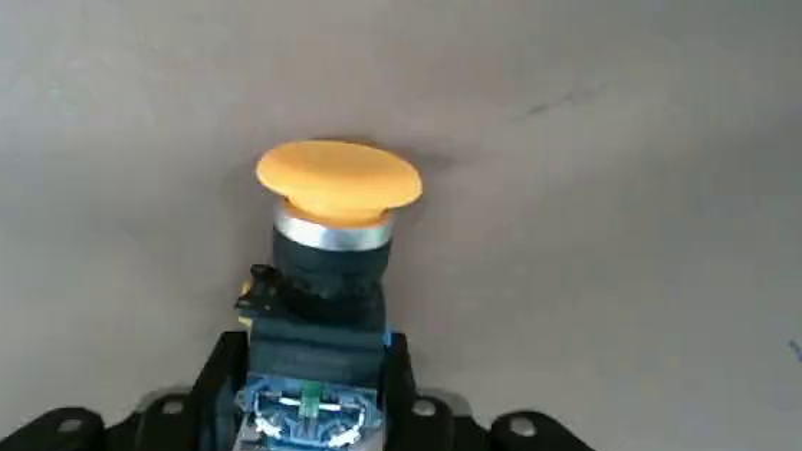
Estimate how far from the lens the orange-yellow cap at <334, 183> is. Looks like 12.1 cm.
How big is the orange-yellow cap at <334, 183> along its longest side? It comes to about 3.5 cm.
